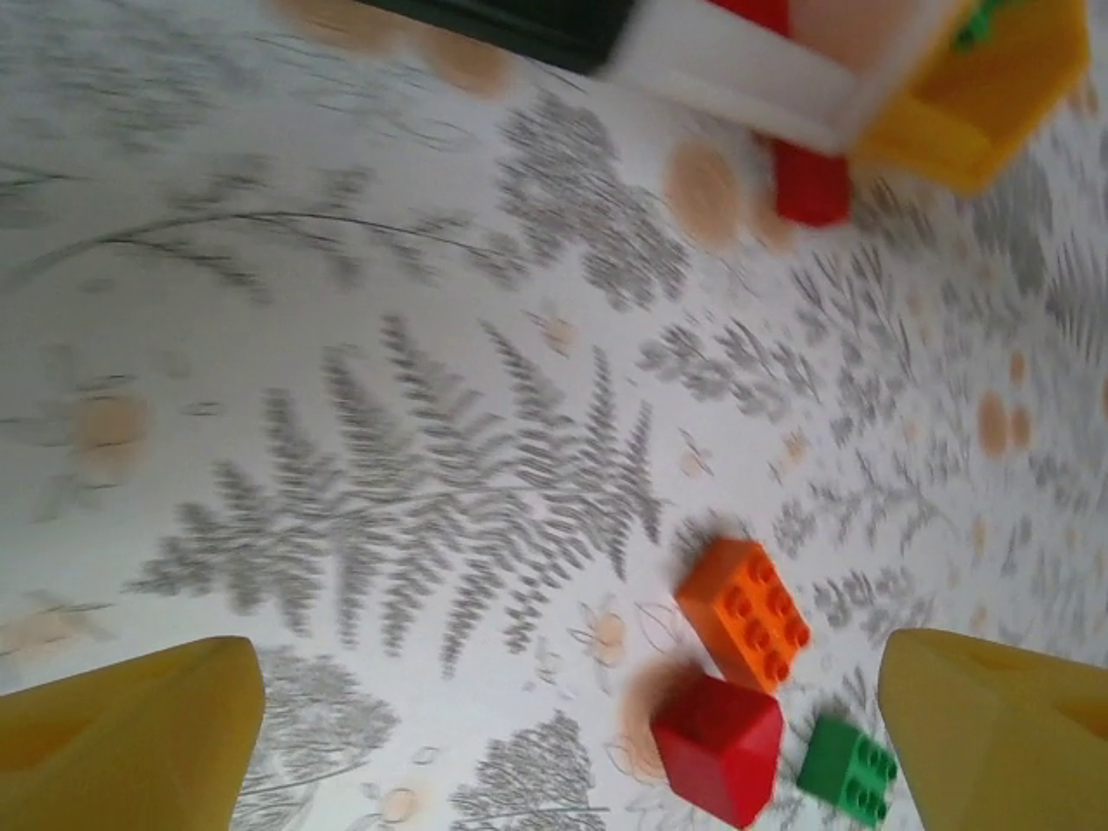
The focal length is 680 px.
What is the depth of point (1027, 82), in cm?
30.8
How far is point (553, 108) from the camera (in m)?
0.221
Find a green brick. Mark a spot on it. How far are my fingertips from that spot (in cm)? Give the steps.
Where the fingertips would meet: pixel (572, 663), depth ≈ 9.4 cm
Green brick: pixel (849, 767), depth ≈ 26.7 cm
Forward = object depth - fingertip depth = 26.7 - 9.4 = 17.3 cm
Right of the fingertips ≈ 11.4 cm
Down from the fingertips ≈ 10.6 cm
Distance = √(forward² + right² + down²) = √(17.3² + 11.4² + 10.6²) = 23.3 cm
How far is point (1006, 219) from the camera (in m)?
0.427
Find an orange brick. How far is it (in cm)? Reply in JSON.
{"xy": [745, 610], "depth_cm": 23.1}
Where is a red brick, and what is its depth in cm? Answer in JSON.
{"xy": [717, 745], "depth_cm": 21.2}
